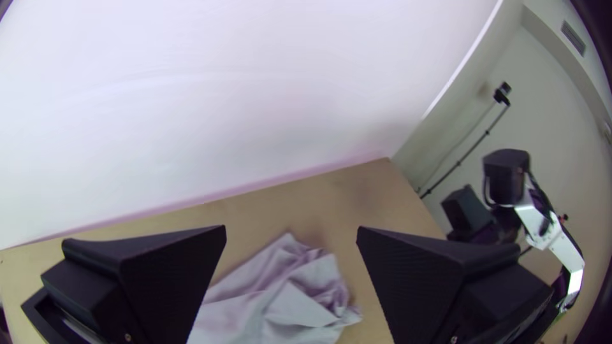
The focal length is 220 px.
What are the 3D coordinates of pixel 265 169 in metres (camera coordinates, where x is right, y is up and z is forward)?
(-0.055, 0.012, 0.460)

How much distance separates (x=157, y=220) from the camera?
0.34 m

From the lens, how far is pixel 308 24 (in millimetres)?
240

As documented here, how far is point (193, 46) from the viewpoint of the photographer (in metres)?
0.19

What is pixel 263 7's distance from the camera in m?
0.19

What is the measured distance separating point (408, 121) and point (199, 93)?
2.228 feet

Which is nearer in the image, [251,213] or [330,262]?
[330,262]

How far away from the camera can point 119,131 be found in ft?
0.69

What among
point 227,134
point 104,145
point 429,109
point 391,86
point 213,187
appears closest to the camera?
point 104,145

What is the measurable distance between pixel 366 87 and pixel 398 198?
1.224 ft

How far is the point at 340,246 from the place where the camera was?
44.5 centimetres

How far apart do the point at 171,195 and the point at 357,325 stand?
0.43 m

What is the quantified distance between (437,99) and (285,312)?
822mm

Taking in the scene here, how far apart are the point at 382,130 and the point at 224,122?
19.20 inches

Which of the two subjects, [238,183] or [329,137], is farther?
[329,137]

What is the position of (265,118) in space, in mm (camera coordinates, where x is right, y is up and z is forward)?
(-43, 90, 347)

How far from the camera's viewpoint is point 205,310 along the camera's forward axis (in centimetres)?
25.5

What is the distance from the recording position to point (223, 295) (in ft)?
0.97

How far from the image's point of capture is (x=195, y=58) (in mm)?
206

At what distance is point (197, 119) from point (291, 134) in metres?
0.19

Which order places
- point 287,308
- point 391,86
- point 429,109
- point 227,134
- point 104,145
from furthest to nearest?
point 429,109 > point 391,86 > point 227,134 > point 287,308 > point 104,145

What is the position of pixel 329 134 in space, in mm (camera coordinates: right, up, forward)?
(83, 91, 486)

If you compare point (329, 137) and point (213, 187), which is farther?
point (329, 137)
